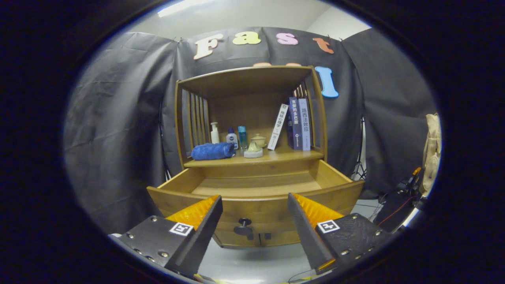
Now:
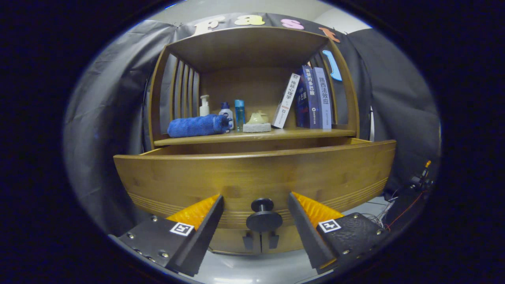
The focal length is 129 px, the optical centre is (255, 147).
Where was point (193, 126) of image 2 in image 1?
[210, 153]
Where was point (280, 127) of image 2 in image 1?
[272, 149]
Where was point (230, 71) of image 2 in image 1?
[232, 98]
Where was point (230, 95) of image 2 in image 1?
[234, 119]
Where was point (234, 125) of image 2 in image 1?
[238, 146]
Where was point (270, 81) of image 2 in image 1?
[266, 106]
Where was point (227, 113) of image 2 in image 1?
[232, 137]
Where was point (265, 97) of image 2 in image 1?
[262, 121]
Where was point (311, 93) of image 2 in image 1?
[295, 122]
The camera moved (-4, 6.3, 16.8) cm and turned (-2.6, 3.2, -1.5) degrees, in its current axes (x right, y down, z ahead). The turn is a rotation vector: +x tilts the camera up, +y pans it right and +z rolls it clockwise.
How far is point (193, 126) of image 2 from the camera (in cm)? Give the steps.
In image 1: (210, 153)
Lens distortion: too large to triangulate
Depth ≈ 30.9 cm
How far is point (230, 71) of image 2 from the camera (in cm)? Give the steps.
In image 1: (232, 98)
Lens distortion: too large to triangulate
Depth ≈ 55.1 cm
